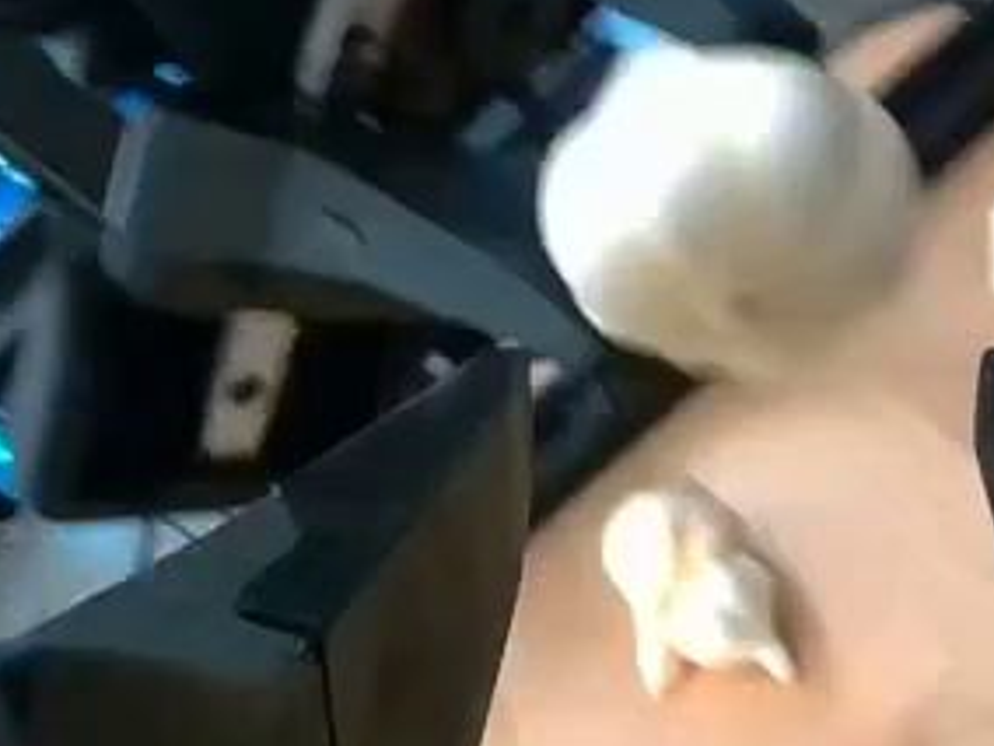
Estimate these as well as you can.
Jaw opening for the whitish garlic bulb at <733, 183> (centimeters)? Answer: 3.5 centimeters
